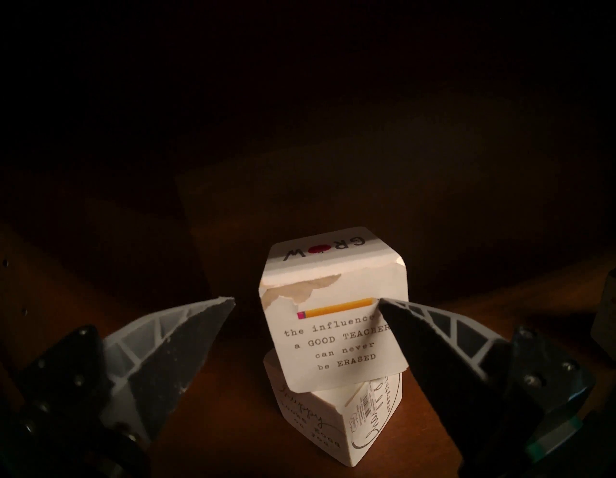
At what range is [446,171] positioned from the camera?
30.1 centimetres

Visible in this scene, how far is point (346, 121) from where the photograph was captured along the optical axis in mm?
287

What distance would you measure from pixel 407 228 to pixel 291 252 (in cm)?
23.1

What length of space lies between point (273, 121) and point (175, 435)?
36.0 centimetres

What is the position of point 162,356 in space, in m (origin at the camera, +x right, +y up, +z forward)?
(-0.045, -0.037, 0.067)

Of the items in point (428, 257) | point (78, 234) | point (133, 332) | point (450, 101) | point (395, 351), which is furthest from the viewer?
point (428, 257)

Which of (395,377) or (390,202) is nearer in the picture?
(395,377)

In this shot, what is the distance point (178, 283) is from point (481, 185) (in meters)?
0.43

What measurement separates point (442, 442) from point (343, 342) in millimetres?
127

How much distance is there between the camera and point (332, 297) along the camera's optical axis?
0.376 ft

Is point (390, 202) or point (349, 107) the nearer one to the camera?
point (349, 107)

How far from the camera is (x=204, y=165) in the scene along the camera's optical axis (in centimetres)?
30.6

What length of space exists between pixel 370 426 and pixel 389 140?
0.991 ft

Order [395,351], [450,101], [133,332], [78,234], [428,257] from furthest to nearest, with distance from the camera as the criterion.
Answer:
1. [428,257]
2. [450,101]
3. [78,234]
4. [395,351]
5. [133,332]

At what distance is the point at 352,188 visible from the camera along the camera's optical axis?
1.020ft

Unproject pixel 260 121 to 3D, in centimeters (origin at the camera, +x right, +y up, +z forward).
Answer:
(-5.9, 14.8, 28.9)

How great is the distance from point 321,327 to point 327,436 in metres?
0.09

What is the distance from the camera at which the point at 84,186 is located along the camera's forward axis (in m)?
0.16

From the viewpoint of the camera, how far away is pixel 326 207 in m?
0.32

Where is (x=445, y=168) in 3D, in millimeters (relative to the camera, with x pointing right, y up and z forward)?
(188, 94, 300)

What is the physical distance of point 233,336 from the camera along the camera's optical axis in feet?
1.08

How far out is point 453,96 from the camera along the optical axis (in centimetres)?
27.2

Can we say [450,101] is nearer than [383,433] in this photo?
No
